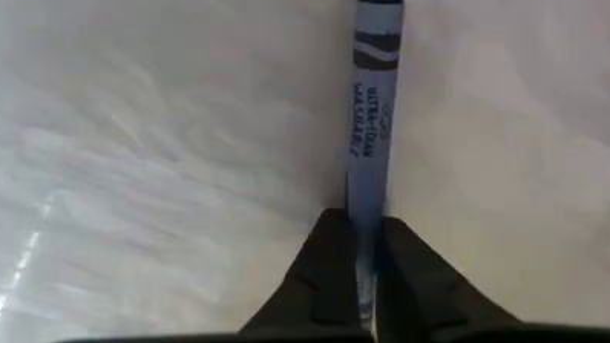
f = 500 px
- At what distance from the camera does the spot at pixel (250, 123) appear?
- roughly 0.090m
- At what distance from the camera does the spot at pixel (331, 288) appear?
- roughly 0.071m
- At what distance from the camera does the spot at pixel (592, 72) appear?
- roughly 0.093m
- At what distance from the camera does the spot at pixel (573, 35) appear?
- roughly 0.089m
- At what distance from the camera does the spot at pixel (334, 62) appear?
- roughly 0.087m
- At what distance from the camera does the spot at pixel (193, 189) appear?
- roughly 0.095m
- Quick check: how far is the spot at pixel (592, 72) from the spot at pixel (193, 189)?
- roughly 0.080m
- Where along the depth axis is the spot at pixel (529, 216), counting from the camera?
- roughly 0.109m
